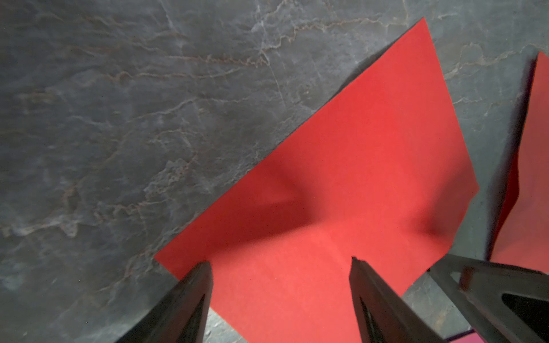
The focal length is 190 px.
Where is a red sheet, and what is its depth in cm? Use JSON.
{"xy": [367, 186], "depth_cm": 12.6}
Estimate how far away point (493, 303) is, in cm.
12.0
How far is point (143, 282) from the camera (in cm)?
8.8
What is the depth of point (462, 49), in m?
0.146
